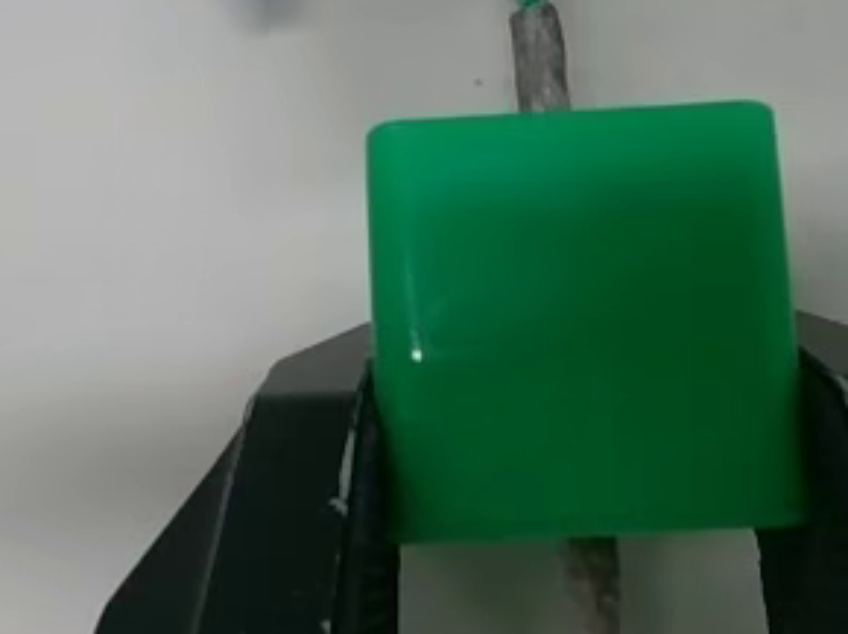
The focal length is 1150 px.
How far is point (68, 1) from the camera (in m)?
0.108
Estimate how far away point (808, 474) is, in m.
0.078
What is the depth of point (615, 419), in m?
0.078
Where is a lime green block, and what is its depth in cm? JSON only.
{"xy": [583, 302], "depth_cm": 7.8}
